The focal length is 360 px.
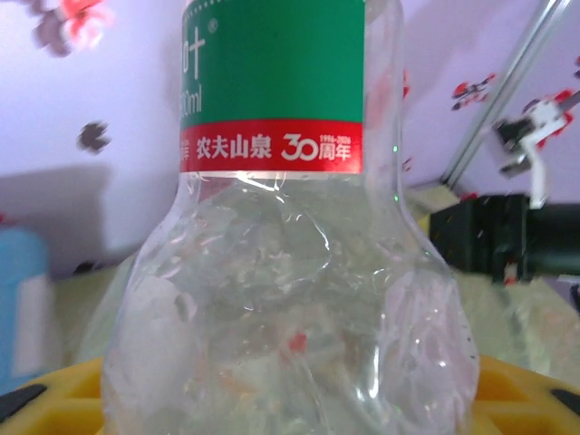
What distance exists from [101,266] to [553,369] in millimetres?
731

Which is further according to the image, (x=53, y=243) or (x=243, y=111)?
(x=53, y=243)

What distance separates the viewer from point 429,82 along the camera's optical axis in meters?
0.619

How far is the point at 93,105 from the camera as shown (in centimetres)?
40.3

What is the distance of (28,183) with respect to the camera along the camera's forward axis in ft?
1.408

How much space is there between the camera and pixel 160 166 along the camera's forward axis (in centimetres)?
49.8

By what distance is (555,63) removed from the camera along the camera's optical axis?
63.5 cm

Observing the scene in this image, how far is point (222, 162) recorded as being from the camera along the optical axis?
0.086 metres

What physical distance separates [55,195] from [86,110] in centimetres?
12.8

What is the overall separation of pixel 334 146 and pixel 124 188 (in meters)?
0.476

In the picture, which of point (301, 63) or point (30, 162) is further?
point (30, 162)

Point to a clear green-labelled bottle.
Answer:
[272, 272]

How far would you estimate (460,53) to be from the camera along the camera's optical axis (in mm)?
608

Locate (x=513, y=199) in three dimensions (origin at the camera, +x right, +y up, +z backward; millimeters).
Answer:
(154, 12, -244)

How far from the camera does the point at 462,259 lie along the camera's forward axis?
0.890 ft

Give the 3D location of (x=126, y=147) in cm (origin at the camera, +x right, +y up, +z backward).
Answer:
(-21.0, 9.0, -45.4)

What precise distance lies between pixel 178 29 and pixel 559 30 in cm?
65.2

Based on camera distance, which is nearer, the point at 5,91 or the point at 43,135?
the point at 5,91
